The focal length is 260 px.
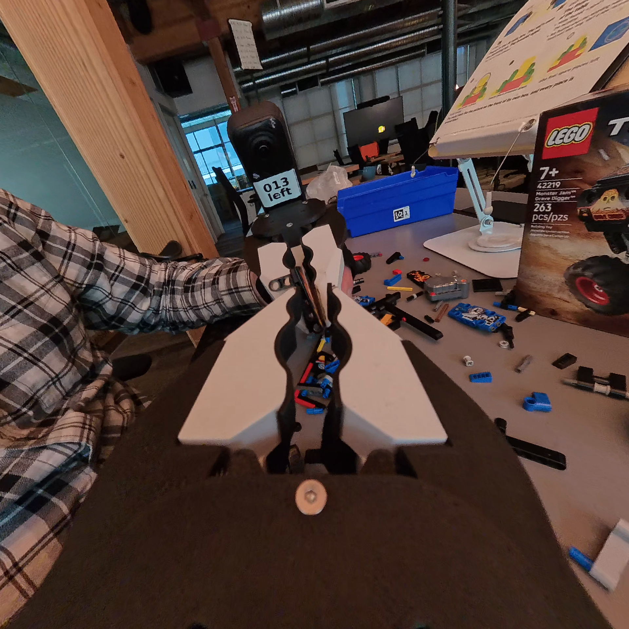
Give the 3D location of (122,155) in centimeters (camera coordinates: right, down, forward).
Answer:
(-49.3, -40.9, 67.8)

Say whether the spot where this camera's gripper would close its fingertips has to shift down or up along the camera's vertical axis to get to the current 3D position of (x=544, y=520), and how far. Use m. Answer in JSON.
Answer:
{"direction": "down", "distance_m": 0.054}

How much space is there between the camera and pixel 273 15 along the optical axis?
3.576 metres

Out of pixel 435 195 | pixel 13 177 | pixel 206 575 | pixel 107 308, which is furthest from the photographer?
pixel 13 177

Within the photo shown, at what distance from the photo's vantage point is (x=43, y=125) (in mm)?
2495

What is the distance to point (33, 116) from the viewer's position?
2434 mm

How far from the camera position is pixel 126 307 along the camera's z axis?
1.228 feet

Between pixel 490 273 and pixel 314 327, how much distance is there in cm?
34.2

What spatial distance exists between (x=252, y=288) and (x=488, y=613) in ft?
1.157

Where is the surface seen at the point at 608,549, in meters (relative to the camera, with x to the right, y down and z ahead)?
(0.144, 0.115, 0.129)

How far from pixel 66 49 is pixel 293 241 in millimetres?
803

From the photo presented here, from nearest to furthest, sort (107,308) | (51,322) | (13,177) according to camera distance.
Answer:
(51,322), (107,308), (13,177)

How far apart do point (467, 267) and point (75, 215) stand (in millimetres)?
3469

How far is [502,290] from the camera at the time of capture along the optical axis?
0.344m

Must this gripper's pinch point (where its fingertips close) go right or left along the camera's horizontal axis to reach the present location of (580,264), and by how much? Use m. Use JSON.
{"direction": "right", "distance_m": 0.241}

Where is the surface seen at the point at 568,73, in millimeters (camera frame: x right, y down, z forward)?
(270, -256, 280)

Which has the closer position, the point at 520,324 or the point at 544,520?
the point at 544,520

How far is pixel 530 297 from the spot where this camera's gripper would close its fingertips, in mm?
270

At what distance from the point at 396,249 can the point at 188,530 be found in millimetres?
577

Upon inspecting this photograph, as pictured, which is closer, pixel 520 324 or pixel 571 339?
pixel 571 339

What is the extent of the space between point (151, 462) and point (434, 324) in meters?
0.320

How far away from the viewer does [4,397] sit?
0.236 m

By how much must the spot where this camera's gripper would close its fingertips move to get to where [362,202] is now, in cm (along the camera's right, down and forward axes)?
(12.0, -26.3, 50.4)

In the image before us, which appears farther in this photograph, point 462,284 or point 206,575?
point 462,284

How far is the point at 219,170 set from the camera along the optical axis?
2325mm

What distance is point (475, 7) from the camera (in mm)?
4411

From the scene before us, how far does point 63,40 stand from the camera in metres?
0.568
